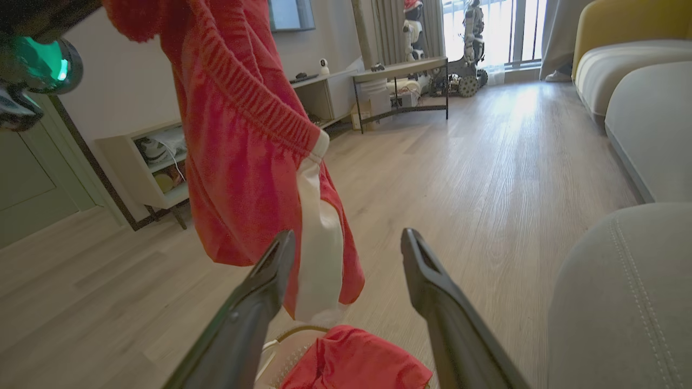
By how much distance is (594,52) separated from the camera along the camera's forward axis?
69.12 inches

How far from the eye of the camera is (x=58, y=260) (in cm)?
134.1

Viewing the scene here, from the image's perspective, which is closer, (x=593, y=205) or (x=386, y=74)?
(x=593, y=205)

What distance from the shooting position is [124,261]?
1.193m

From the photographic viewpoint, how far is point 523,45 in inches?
122.02

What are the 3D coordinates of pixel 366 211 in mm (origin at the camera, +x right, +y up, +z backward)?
(91, -74, -1157)

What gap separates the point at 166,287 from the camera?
965 millimetres

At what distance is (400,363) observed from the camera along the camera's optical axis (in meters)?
0.412

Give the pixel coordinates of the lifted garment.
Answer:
(243, 161)

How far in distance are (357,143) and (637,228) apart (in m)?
1.865

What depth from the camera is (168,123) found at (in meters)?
1.294

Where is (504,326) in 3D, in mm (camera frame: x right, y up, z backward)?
(352, -291, -590)

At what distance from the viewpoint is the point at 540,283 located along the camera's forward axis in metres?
0.666

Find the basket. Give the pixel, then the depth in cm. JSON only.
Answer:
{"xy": [281, 354], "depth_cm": 50.4}

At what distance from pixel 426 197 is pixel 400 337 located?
669mm

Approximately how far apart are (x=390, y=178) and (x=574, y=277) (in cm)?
107.4

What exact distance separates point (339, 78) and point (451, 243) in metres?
1.829

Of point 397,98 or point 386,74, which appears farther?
point 397,98

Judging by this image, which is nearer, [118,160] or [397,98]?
[118,160]
